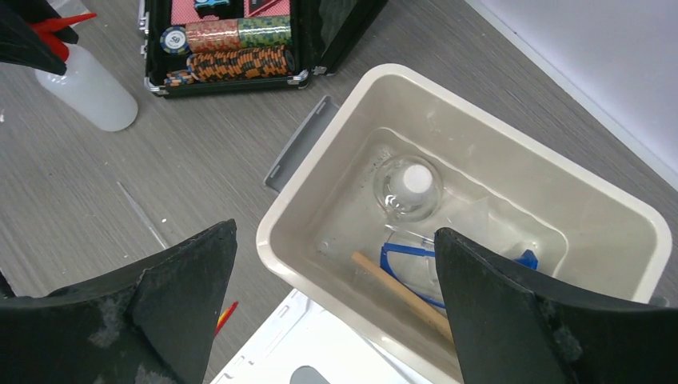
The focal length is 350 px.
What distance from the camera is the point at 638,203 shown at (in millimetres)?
280

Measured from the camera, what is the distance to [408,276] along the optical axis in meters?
0.409

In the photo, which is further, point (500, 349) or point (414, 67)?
point (414, 67)

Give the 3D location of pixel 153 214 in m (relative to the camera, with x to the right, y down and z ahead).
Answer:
(-0.237, 0.027, 0.435)

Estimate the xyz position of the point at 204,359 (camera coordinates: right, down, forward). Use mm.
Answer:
(-47, 57, 117)

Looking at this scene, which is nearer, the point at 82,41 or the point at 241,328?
the point at 241,328

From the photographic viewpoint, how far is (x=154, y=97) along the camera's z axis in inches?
18.47

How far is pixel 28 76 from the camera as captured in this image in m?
0.479

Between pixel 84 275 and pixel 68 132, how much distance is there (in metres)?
0.194

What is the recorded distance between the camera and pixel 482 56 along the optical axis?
47.5cm

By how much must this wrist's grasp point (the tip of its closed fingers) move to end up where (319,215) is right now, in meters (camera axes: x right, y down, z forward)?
(-0.023, 0.010, 0.270)

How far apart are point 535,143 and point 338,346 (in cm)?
28.7

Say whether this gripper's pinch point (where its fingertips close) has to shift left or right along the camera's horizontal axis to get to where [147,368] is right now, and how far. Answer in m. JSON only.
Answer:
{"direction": "left", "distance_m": 0.043}

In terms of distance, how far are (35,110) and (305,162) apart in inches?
17.08

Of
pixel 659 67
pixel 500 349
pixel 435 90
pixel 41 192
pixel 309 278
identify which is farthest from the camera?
pixel 41 192

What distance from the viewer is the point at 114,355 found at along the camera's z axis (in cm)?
7.0

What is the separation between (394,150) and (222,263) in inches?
13.22

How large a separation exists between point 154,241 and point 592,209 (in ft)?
1.565

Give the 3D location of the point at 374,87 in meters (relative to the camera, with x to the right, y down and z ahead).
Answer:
(0.031, -0.096, 0.316)

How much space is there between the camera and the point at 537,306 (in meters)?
0.073

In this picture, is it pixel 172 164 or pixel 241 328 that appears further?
pixel 172 164

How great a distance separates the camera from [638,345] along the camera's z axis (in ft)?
0.167

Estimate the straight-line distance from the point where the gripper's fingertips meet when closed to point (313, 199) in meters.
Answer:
0.208

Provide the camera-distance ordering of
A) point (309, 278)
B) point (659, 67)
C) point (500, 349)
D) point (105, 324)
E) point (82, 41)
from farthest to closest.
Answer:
1. point (82, 41)
2. point (659, 67)
3. point (309, 278)
4. point (500, 349)
5. point (105, 324)

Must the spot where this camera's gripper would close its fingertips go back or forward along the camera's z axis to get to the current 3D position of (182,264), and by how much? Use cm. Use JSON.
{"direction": "back", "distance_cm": 4.9}

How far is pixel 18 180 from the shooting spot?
0.447m

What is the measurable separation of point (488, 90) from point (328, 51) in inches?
8.90
